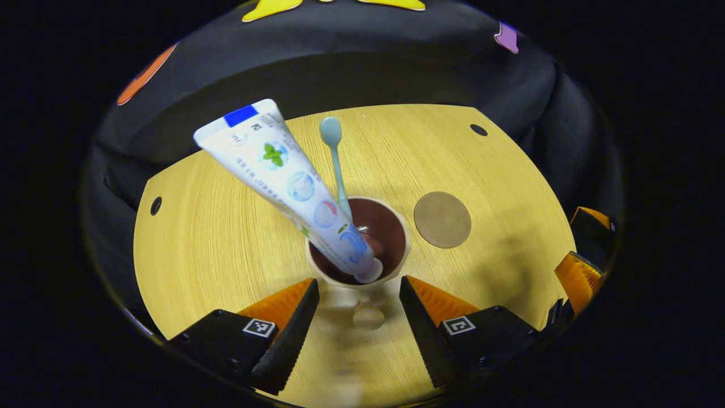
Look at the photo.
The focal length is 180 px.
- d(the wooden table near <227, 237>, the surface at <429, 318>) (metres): 0.24
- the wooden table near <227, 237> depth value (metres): 0.18
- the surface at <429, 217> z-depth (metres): 0.22
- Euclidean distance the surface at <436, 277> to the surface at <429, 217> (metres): 0.09
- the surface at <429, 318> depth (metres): 0.08
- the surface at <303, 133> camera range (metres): 0.27
